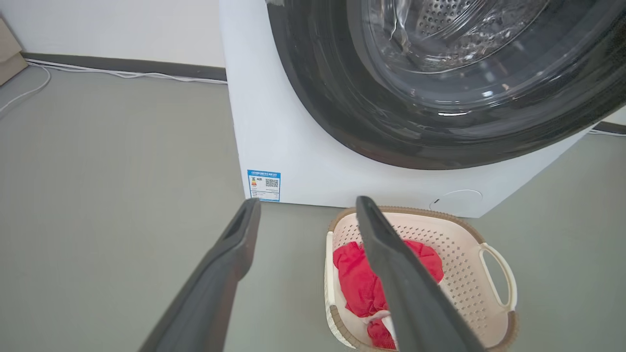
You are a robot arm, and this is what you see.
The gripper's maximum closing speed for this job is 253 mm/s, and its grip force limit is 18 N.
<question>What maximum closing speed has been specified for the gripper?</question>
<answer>253 mm/s</answer>
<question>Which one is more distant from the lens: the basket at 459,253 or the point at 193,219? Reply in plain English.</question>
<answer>I'd go with the point at 193,219.</answer>
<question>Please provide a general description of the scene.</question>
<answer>The view looks down at a white front-loading washing machine with a dark round door, standing on a grey floor. A light-coloured basket with red fabric inside sits in front of the machine. Two dark gripper fingers extend into the view from the bottom edge.</answer>
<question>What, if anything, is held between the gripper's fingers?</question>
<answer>Nothing visible</answer>
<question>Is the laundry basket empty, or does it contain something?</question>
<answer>The basket is partly filled with red fabric and a little white material.</answer>
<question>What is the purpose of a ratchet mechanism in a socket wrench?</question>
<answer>It allows the handle to swing back freely while turning the fastener in only one direction.</answer>
